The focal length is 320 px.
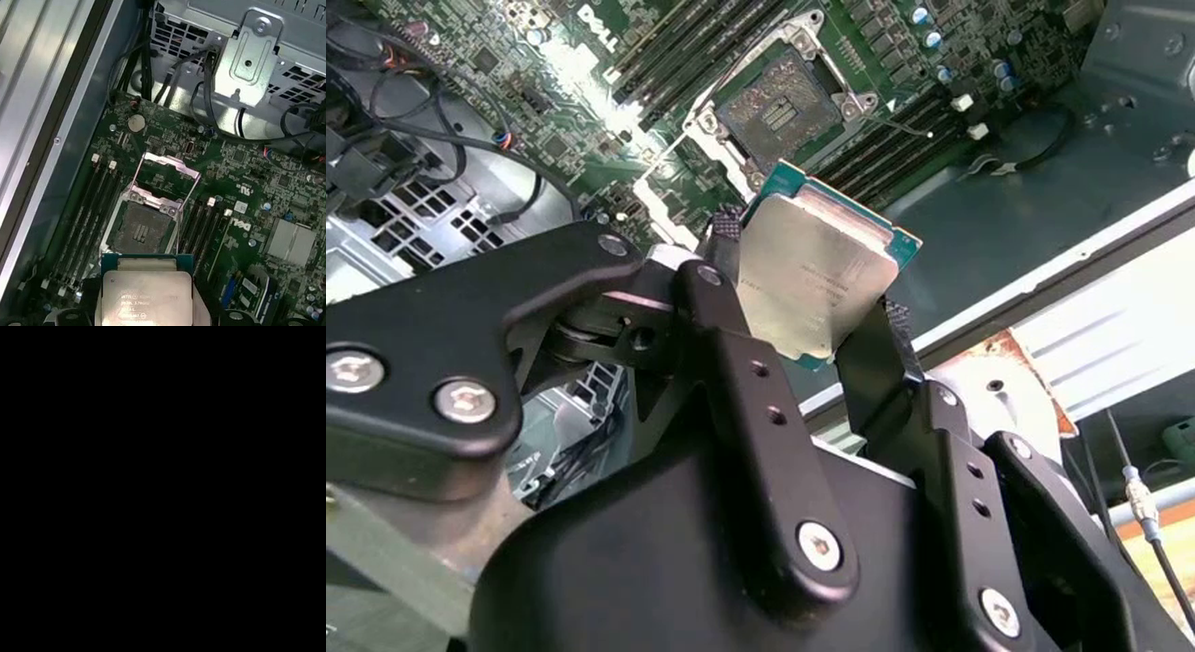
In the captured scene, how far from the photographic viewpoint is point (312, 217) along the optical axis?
0.38 m

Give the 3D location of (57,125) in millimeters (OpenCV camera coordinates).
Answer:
(-72, -26, 213)

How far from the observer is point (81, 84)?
216 millimetres

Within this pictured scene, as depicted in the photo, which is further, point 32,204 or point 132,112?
point 132,112

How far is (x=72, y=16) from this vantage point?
393mm

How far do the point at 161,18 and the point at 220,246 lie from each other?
0.25 m

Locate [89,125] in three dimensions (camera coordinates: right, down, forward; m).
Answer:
(-0.077, -0.039, 0.331)

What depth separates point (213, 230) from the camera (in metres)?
0.37

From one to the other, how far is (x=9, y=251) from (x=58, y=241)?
0.490ft

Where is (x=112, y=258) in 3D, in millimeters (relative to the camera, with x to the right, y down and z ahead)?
(-25, 46, 154)

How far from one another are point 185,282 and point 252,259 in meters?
0.24

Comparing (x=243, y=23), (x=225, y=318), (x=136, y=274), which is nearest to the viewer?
(x=225, y=318)

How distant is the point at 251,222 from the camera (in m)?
0.37

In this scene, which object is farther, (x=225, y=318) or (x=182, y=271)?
(x=182, y=271)

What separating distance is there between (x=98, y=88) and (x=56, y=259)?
0.20m

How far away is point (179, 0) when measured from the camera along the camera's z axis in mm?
298

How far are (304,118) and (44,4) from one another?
0.35 meters

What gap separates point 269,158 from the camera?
38.0 centimetres

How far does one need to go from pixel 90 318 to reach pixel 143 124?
0.883 feet

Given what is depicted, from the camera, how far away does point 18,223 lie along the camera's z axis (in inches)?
8.15

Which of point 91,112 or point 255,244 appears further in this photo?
point 255,244

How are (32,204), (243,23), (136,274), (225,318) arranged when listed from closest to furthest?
(225,318)
(136,274)
(32,204)
(243,23)

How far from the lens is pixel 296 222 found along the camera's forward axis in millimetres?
378
